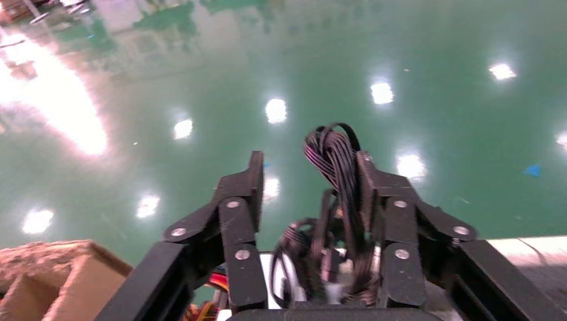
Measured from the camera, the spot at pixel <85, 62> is 4.11m away.
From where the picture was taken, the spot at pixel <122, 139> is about 2.57m away.
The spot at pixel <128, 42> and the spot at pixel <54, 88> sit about 1.14m from each other.
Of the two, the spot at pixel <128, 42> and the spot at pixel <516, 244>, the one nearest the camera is the spot at pixel <516, 244>.
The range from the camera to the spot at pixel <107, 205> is 2.03m.
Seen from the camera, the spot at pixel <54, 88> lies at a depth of 3.66m.
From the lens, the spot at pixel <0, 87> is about 4.06m away.
